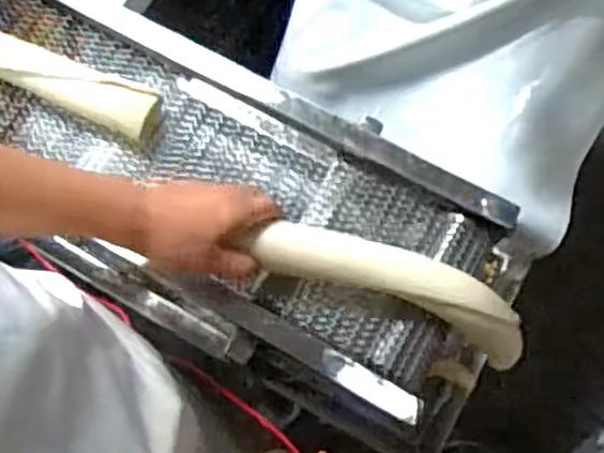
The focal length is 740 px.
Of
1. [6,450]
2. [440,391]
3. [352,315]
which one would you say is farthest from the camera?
[440,391]

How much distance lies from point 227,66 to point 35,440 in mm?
504

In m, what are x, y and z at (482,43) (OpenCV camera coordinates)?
(0.205, -0.208, 0.841)

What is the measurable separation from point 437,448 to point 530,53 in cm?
43.7

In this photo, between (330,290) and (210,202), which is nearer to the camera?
(210,202)

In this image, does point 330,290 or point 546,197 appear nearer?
point 330,290

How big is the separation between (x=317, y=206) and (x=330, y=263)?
0.09m

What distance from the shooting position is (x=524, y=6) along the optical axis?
823mm

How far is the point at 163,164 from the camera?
2.386ft

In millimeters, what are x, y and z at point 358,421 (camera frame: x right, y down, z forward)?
(58, 200, 768)

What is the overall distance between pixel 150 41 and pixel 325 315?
13.16 inches

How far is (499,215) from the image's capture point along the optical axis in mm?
702

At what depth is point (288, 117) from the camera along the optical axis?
2.375 ft

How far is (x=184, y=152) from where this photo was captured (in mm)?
725

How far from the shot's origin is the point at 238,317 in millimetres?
670

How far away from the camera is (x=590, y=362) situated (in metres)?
1.36

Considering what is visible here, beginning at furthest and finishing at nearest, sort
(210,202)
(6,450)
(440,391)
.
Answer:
(440,391)
(210,202)
(6,450)

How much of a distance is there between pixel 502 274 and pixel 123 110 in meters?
0.43

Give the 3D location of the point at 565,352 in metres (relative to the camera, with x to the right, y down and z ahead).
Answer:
(0.489, 0.234, 1.391)

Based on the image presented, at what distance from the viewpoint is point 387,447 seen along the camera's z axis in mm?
765

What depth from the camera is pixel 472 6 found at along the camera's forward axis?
0.84 m

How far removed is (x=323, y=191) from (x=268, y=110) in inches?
3.81

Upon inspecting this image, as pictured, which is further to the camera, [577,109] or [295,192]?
[577,109]
